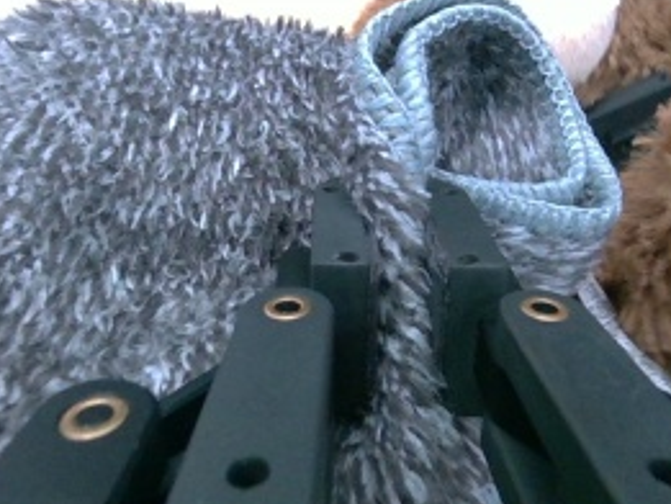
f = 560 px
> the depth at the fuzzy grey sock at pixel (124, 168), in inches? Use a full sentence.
The camera is separated from the fuzzy grey sock at pixel (124, 168) by 6.3 inches.
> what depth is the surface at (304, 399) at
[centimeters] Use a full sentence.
The z-distance from the camera to the surface at (304, 399) is 6.2 centimeters.
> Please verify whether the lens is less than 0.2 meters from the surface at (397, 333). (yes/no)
Yes
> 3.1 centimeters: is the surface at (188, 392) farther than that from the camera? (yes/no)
Yes
